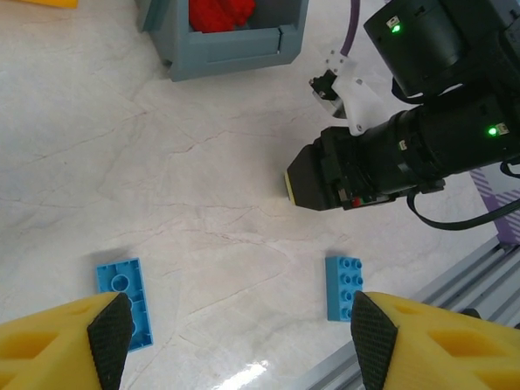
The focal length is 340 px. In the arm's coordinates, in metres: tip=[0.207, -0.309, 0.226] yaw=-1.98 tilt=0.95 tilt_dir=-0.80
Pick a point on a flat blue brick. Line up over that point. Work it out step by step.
Flat blue brick: pixel (136, 287)
Where the gripper would land: (114, 320)
Gap right in the image: about 0.010 m
Gap up in the image: about 0.023 m
Image right, in the arm's axes = (cos(yaw), sin(yaw)) = (cos(-1.98), sin(-1.98)) = (-0.398, -0.917)
Image up, in the arm's axes = (-sin(yaw), cos(yaw)) = (0.917, -0.398)
Move = gap right * image right + gap up * image up = 0.010 * (-0.398, -0.917) + 0.023 * (0.917, -0.398) = (0.017, -0.018) m
Target = tip + move = (0.207, -0.309) + (0.017, -0.018) = (0.224, -0.327) m
Distance to move = sqrt(0.017^2 + (-0.018)^2) = 0.025 m
Lined up to begin with (within 0.02 m)? 0.025 >= 0.02, so no
